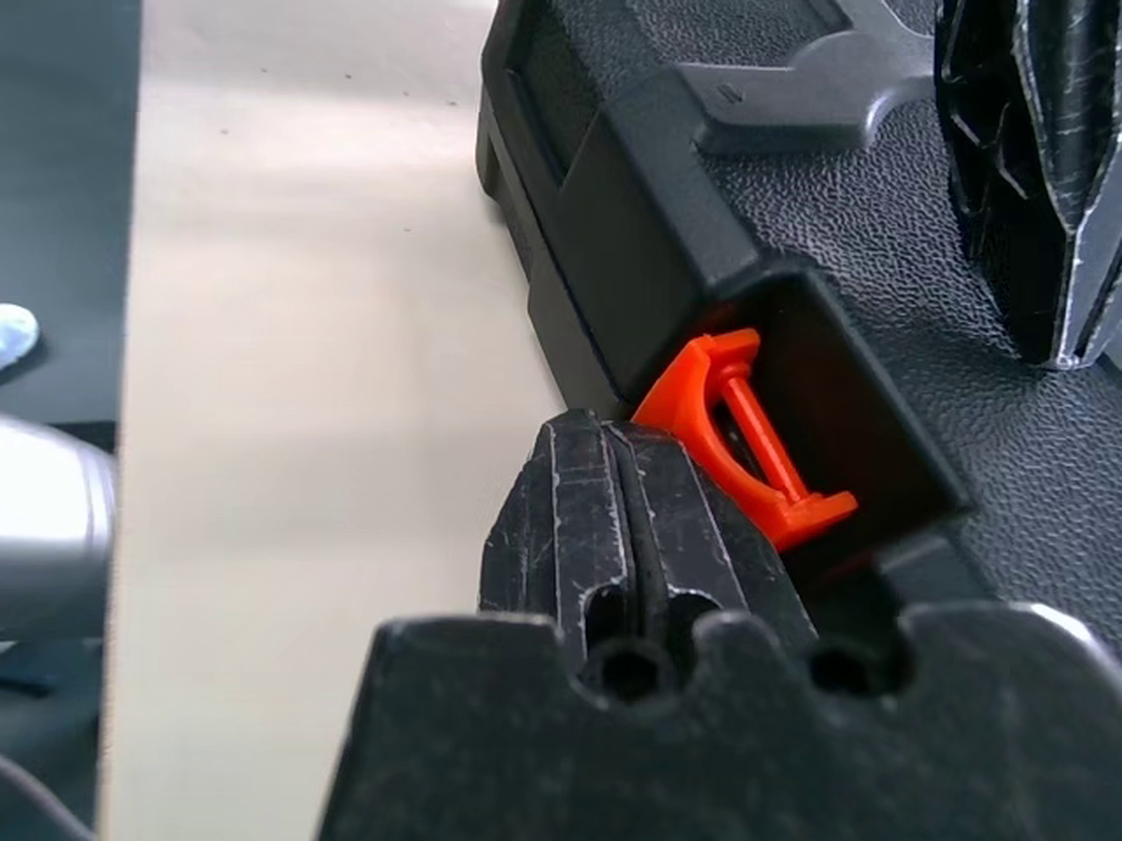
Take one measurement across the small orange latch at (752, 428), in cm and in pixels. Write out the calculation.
Physical span ~ 3.4 cm
Edge pixels: (673, 358), (850, 515)
Apparent span = sqrt((850 - 673)**2 + (515 - 358)**2) = 237 px
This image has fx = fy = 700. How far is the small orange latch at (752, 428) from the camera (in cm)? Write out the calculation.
Depth = focal length * physical span / apparent span = 700 * 3.4 / 237 = 10.0 cm
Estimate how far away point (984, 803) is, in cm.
4.8
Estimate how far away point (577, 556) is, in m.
0.068
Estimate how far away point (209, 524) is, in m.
0.132
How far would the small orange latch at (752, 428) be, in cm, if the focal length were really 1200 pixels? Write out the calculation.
Depth = focal length * physical span / apparent span = 1200 * 3.4 / 237 = 17.2 cm
